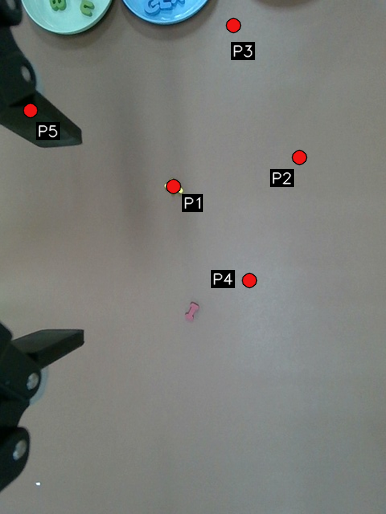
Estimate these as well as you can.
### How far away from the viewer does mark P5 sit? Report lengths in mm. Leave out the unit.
114

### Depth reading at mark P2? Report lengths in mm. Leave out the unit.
577

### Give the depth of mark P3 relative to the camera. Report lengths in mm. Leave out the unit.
590

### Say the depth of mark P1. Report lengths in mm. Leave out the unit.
606

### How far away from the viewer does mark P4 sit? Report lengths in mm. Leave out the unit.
593

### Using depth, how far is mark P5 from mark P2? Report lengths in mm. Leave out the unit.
548

